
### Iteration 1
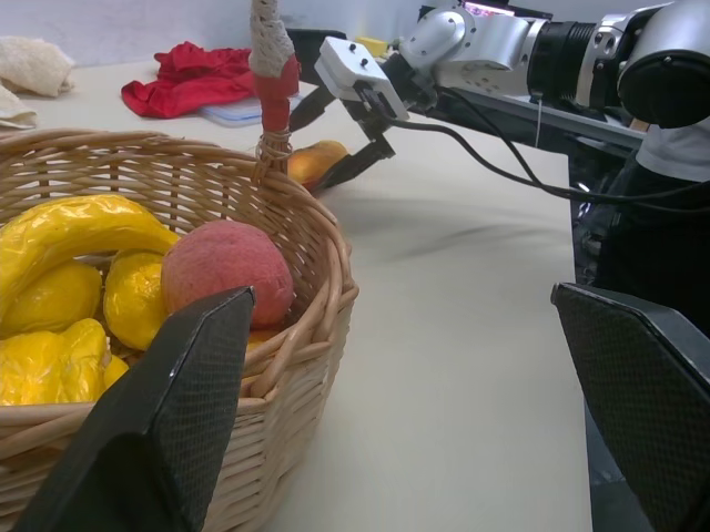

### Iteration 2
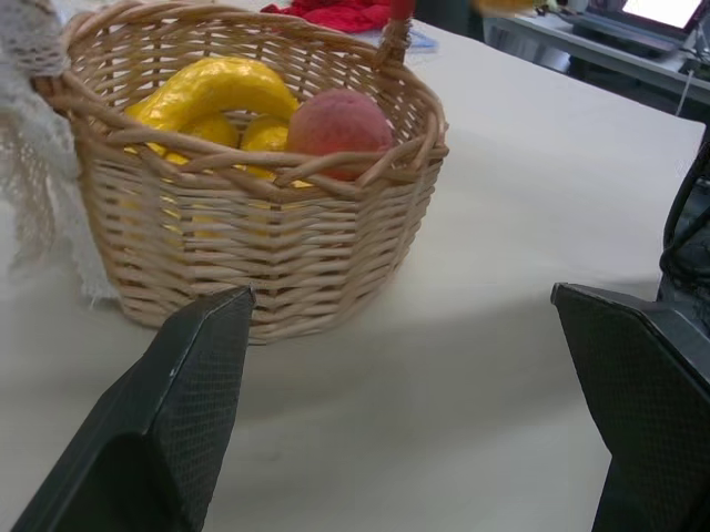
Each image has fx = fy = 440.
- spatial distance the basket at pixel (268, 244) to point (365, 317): 10 centimetres
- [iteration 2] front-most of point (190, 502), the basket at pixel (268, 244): point (190, 502)
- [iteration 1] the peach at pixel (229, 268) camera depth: 19 centimetres
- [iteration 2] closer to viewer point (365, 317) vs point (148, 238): point (148, 238)
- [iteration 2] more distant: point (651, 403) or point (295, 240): point (295, 240)
